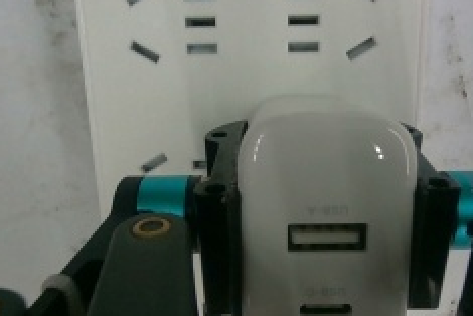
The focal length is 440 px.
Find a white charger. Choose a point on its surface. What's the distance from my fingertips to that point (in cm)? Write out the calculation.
Where the fingertips would meet: at (307, 206), depth ≈ 11.2 cm
White charger: at (325, 155), depth ≈ 8.4 cm
Ahead = object depth - fingertip depth = 8.4 - 11.2 = -2.8 cm
Right of the fingertips ≈ 0.1 cm
Down from the fingertips ≈ -1.1 cm
Distance = √(ahead² + right² + down²) = √((-2.8)² + 0.1² + (-1.1)²) = 3.0 cm
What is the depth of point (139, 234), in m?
0.075
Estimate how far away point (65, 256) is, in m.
0.153
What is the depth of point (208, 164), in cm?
11.2
